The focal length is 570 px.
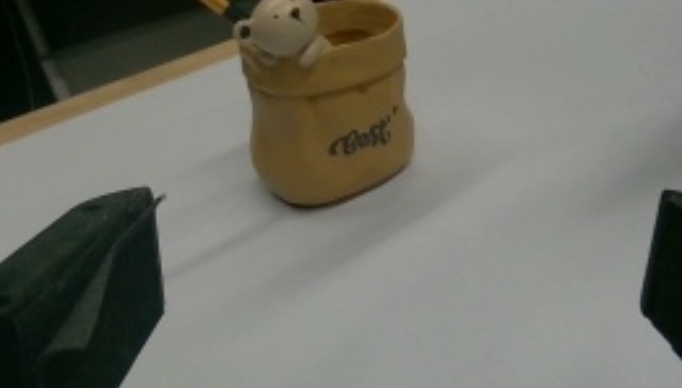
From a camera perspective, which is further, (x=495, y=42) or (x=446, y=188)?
(x=495, y=42)

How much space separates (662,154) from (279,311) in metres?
0.199

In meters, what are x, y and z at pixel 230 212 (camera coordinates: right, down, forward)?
(-0.055, 0.009, 0.285)

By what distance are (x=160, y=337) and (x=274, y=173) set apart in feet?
0.297

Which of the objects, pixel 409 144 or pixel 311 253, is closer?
pixel 311 253

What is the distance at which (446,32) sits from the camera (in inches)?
17.54

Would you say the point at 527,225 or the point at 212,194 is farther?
the point at 212,194

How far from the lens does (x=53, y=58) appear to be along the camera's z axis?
1.551 metres

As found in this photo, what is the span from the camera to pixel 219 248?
0.261 metres

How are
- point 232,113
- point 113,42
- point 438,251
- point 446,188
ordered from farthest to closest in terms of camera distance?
1. point 113,42
2. point 232,113
3. point 446,188
4. point 438,251

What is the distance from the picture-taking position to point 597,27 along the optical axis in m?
0.413

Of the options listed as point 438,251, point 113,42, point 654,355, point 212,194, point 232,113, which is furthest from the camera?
point 113,42

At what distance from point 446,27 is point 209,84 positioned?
0.638ft

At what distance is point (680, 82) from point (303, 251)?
249 mm

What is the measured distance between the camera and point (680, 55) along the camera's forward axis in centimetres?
35.7

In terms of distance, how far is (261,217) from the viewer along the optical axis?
0.907 feet

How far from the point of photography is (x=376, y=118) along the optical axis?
0.259m

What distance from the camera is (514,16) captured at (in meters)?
0.454

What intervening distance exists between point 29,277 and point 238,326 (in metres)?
0.158

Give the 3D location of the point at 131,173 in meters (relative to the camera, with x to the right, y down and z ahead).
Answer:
(-0.122, -0.012, 0.331)

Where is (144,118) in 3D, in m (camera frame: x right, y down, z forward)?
(-0.136, -0.052, 0.392)

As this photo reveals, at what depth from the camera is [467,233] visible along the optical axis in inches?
9.65
